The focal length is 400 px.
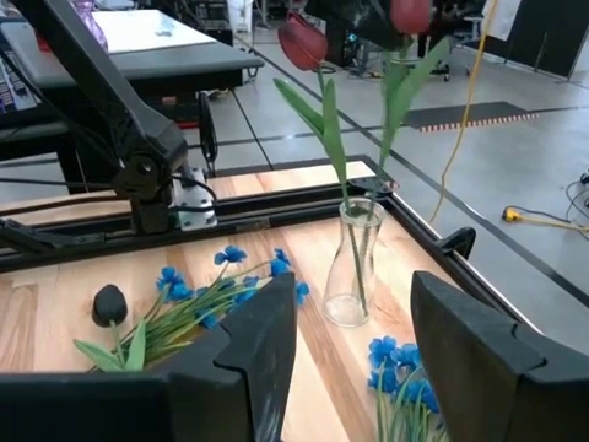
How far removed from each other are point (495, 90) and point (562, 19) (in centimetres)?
150.6

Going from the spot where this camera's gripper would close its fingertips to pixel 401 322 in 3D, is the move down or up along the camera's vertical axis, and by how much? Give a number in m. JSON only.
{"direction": "down", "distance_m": 0.102}

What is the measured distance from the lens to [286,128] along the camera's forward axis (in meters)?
3.427

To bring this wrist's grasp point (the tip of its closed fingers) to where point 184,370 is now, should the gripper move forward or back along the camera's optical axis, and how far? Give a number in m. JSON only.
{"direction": "back", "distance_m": 0.049}

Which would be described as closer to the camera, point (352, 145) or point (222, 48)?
point (222, 48)

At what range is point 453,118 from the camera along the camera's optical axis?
3.795 metres

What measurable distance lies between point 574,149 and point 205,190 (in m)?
3.697

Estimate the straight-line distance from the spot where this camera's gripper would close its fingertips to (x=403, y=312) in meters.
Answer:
0.400

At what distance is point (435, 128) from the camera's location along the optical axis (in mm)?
3551

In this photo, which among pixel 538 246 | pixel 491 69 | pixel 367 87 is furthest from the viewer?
pixel 491 69

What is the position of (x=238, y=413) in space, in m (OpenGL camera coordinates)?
(-0.009, -0.030, -0.062)

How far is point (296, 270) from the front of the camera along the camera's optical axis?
54.2 centimetres

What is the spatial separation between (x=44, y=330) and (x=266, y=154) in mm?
2586

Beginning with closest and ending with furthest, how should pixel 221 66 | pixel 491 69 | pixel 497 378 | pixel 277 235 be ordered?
pixel 497 378
pixel 277 235
pixel 221 66
pixel 491 69

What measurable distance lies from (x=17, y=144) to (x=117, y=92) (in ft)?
1.312

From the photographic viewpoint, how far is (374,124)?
3617mm

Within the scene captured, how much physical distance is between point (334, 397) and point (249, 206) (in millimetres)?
348

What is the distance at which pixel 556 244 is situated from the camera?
214.0 centimetres

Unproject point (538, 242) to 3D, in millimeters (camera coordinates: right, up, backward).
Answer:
(1371, -120, -2146)

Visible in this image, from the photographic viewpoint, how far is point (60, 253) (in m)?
0.535

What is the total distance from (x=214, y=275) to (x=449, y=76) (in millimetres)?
5349

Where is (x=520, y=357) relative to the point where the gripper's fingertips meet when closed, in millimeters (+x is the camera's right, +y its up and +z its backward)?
(19, -3, 48)

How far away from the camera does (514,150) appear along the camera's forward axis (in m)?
3.215

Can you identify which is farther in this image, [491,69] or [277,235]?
[491,69]

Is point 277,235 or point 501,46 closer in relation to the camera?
point 277,235

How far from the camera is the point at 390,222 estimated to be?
0.644 meters

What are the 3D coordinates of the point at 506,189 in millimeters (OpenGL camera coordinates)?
(1456, 216, -2640)
